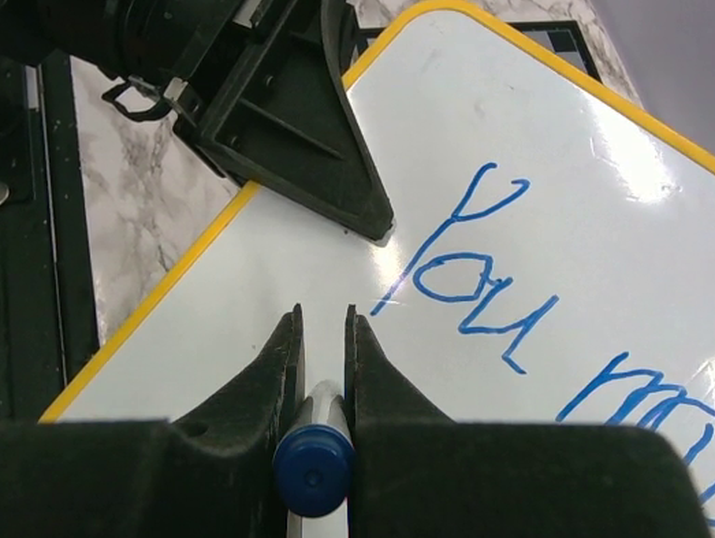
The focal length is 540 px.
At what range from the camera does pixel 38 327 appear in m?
0.50

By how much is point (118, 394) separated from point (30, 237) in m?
0.38

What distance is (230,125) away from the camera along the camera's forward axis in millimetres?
216

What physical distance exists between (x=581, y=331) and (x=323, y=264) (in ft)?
0.36

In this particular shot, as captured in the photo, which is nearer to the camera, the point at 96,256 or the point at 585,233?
the point at 585,233

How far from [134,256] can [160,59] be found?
1.104ft

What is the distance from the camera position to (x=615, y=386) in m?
0.21

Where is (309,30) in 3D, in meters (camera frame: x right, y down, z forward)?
(-0.021, -0.103, 0.229)

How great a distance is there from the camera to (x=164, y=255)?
541mm

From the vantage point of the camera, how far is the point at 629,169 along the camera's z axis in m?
0.24

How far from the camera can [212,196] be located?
1.871 ft

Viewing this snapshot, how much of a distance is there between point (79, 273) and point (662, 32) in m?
0.75

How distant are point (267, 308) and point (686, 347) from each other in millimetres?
172

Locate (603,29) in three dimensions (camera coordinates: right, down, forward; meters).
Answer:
(0.354, -0.344, 0.760)

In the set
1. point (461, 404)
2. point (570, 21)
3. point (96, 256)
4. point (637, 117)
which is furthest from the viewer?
point (570, 21)

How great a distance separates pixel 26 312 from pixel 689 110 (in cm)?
78.6

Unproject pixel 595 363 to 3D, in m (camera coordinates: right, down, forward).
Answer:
(0.095, 0.038, 0.216)

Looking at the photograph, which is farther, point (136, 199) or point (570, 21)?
point (570, 21)

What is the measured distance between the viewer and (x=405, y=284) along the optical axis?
230mm

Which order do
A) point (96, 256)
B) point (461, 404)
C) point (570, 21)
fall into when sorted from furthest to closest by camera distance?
point (570, 21)
point (96, 256)
point (461, 404)

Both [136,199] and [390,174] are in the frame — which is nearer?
[390,174]

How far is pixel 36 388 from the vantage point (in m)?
0.48

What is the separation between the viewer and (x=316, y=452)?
0.07 metres
